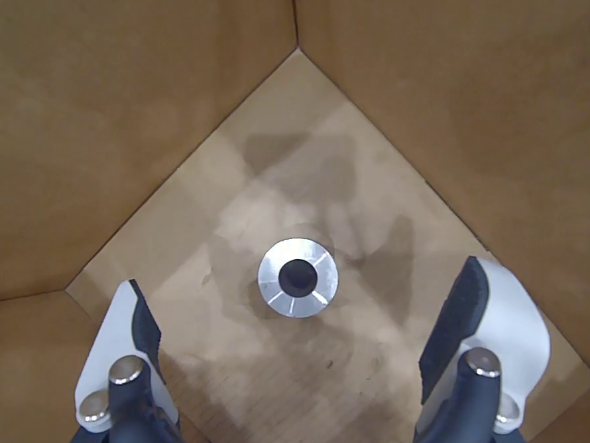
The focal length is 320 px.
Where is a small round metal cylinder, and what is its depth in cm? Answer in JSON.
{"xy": [296, 275], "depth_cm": 15.9}
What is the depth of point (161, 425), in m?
0.071
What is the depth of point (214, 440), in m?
0.214
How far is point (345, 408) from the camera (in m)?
0.209
